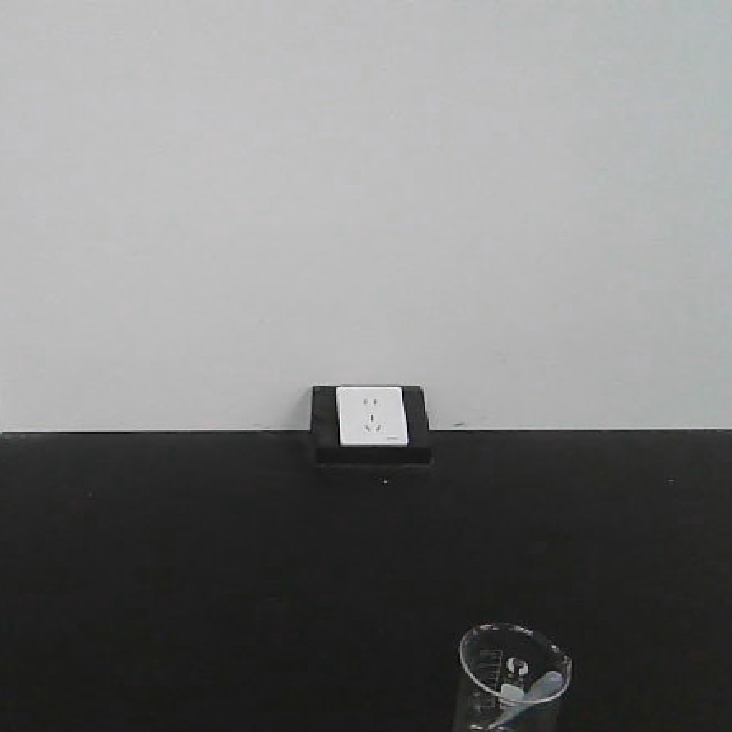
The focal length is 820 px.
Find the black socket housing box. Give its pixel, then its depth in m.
(350, 424), 1.027 m
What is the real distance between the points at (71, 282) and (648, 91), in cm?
71.9
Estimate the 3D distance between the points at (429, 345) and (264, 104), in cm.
36.3
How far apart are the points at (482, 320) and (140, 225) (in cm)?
44.4
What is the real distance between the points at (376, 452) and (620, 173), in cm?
44.6
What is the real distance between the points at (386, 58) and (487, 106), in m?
0.13
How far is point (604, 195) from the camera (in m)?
0.98
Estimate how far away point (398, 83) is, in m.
0.93
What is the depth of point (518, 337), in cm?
105.6
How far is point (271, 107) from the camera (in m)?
0.94
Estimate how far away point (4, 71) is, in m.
0.92
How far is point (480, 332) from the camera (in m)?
1.05
